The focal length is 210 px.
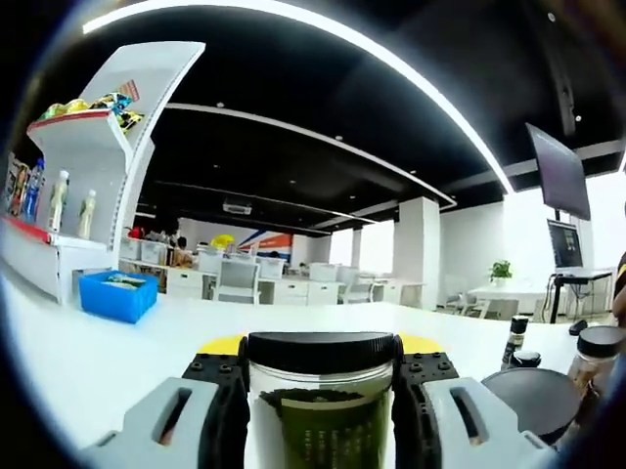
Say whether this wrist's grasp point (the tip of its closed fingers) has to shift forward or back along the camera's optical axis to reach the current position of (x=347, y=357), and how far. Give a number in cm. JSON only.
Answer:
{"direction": "back", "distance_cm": 4.7}

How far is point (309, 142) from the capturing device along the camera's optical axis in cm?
291.8

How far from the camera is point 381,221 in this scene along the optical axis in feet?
17.69

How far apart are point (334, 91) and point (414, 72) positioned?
1.03m

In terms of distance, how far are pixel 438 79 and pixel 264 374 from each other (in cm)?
258.8

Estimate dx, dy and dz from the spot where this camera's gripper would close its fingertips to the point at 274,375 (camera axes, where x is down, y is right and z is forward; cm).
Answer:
(1.2, -1.8, -4.7)

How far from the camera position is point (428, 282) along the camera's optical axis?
12.169ft

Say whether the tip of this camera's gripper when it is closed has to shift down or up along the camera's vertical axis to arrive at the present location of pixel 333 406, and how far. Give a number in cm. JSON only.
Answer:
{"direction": "down", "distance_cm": 2.3}

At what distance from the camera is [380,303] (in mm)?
1088

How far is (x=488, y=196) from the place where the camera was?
11.780ft

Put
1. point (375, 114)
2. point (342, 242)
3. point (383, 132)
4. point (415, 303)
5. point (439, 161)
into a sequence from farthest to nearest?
point (342, 242)
point (415, 303)
point (439, 161)
point (383, 132)
point (375, 114)

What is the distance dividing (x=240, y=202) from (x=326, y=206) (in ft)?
7.34

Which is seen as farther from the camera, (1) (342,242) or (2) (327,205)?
(1) (342,242)

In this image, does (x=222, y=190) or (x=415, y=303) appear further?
(x=222, y=190)

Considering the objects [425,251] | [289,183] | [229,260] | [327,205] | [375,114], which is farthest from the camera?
[327,205]

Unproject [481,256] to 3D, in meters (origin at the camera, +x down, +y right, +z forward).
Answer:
(0.407, 3.647, 3.615)

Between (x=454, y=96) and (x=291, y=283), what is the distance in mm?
2940

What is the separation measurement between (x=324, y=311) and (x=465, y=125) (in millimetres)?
2431

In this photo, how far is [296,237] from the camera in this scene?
588.7cm

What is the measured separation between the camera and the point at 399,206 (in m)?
4.67

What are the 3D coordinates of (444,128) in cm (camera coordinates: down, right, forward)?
(-154.3, 174.2, 221.1)

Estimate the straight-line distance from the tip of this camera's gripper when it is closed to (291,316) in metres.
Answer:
0.62

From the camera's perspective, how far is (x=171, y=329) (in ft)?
1.17

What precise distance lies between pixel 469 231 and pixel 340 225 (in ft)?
11.43

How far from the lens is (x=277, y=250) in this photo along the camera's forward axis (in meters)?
5.64

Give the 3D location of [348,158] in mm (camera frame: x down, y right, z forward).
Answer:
(-1333, 475, 3260)
